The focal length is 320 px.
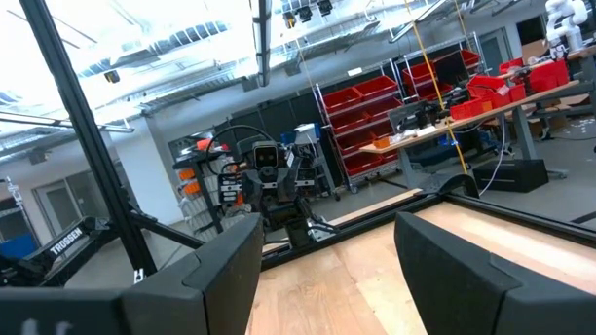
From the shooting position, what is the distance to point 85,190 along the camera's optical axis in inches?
161.50

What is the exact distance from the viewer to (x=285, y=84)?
15.058ft

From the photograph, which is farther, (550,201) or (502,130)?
(502,130)

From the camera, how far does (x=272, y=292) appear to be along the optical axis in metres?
0.59

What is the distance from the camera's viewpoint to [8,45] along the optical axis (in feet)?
9.43

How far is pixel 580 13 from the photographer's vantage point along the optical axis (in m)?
2.46

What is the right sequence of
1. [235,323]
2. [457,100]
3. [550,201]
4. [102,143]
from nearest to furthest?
[235,323] → [102,143] → [550,201] → [457,100]

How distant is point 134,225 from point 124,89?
3.91 metres

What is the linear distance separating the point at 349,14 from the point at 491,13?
6.915 ft

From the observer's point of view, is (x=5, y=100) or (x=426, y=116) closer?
(x=426, y=116)

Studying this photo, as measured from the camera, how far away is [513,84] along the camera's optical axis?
7.997 feet

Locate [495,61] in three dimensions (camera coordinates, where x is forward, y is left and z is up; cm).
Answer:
(446.6, -281.1, 150.7)

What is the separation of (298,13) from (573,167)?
127.81 inches

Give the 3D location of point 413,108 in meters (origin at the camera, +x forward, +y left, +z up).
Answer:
(2.636, -0.966, 0.493)

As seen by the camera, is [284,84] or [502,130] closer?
[502,130]

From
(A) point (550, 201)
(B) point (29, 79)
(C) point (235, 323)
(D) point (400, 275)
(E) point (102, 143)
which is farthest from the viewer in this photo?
(B) point (29, 79)

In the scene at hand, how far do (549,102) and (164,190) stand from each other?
16.546 ft

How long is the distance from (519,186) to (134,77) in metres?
4.28

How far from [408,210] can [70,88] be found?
77.3 cm

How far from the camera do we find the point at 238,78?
4.33 metres

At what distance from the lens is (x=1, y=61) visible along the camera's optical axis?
298.9cm

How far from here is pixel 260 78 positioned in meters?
4.58

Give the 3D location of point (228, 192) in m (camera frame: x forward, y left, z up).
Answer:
(0.572, 0.127, -0.045)
